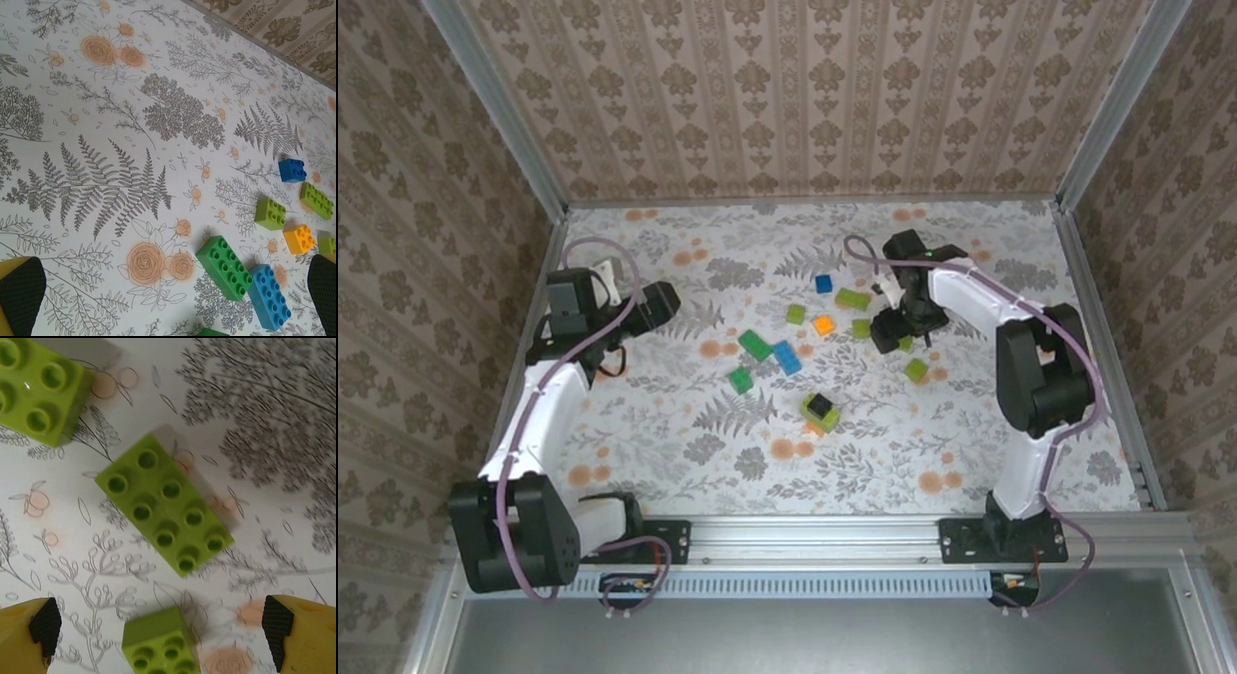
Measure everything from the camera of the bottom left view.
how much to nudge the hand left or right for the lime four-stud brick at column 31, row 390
I'd say 4.6 centimetres left.
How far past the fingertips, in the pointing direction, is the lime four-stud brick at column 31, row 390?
Close to 3.5 centimetres.
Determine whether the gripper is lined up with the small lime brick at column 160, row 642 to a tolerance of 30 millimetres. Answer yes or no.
no
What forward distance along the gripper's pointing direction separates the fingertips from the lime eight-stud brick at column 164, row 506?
The lime eight-stud brick at column 164, row 506 is 3.9 centimetres ahead.
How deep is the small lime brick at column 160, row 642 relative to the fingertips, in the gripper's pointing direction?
That'd be 2.2 centimetres.
